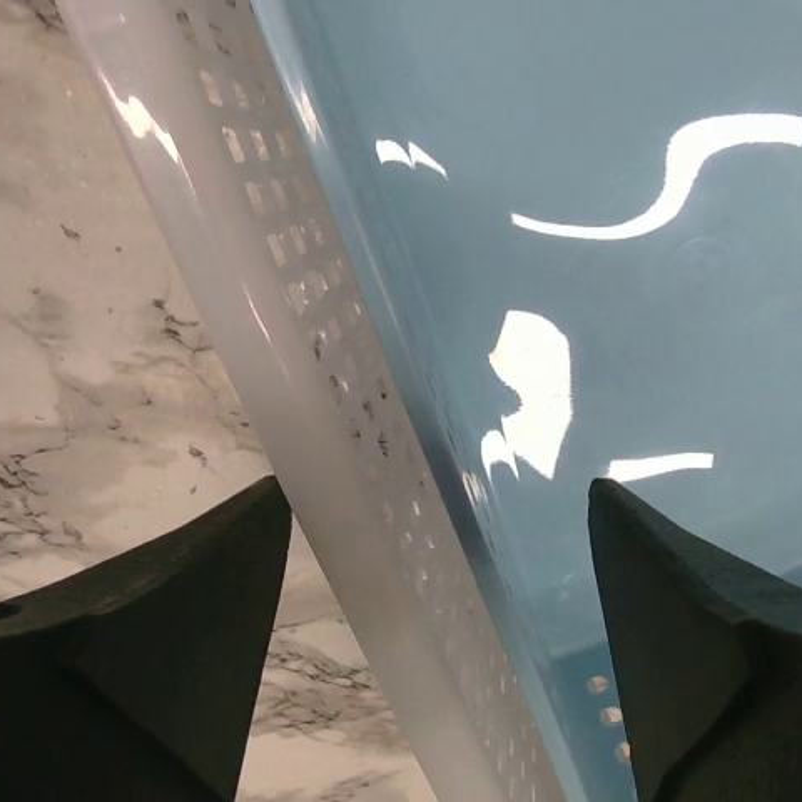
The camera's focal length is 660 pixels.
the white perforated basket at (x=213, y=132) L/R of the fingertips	Left.
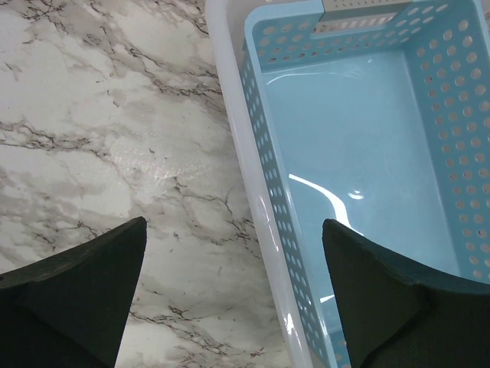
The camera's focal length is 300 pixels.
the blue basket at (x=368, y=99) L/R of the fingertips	Right.
